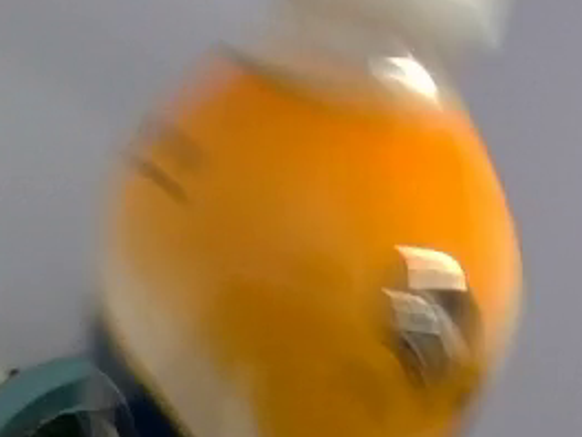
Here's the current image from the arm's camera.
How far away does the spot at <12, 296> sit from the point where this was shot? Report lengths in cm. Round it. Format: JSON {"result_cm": 58}
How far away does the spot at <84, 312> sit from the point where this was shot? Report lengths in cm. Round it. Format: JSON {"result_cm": 64}
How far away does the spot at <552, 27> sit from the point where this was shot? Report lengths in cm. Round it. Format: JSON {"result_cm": 51}
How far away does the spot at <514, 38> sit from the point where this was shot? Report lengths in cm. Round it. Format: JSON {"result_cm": 52}
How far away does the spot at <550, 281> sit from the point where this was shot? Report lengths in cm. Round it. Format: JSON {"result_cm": 48}
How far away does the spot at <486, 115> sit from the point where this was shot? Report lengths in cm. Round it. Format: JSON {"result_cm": 52}
